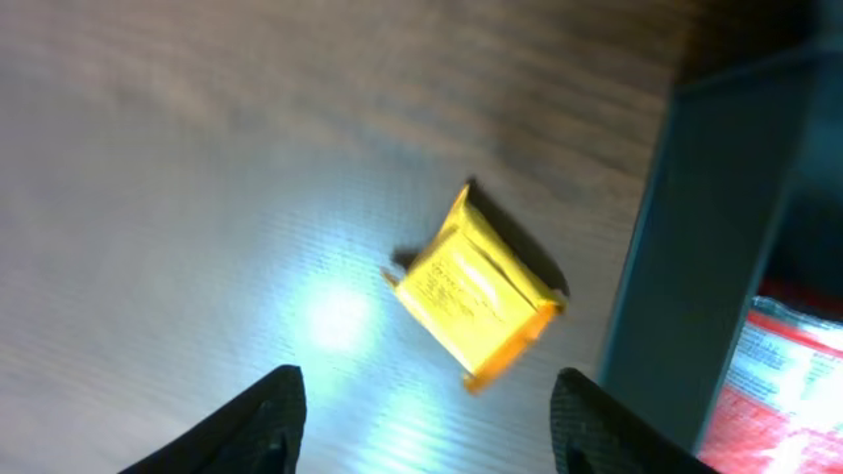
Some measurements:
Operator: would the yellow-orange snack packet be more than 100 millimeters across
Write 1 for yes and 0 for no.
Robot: 0
